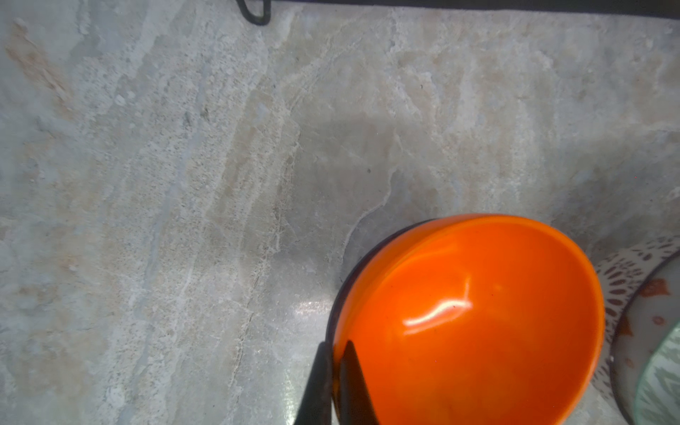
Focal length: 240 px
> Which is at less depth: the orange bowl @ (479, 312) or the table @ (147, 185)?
the orange bowl
